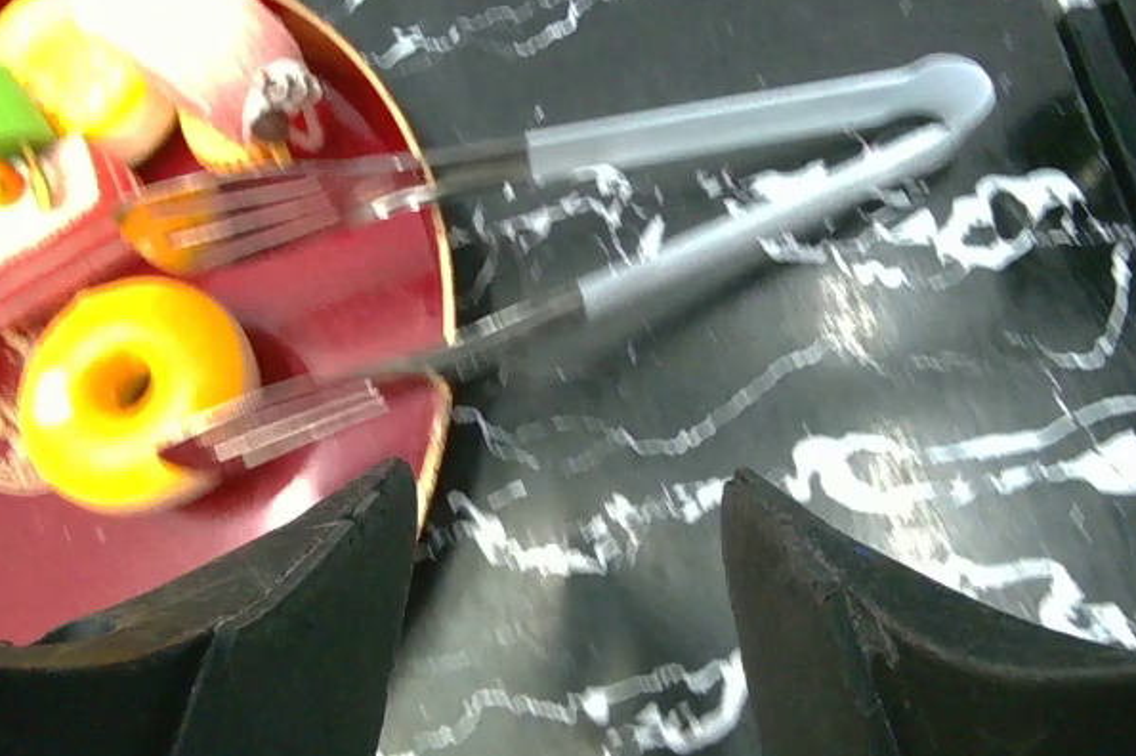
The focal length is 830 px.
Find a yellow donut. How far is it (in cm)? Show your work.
Position in the image: (140, 357)
Opposite edges: (80, 505), (183, 283)
Span in the image = √((183 − 80)² + (505 − 283)²) = 245 px
Real span ≈ 6.9 cm
Depth = focal length × real span ÷ span in the image = 830 × 6.9 ÷ 245 = 23.4 cm
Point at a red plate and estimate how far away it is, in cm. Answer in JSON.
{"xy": [342, 296], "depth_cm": 26.5}
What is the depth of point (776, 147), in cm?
25.7
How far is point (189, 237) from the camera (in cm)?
23.2
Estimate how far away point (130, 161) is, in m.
0.277
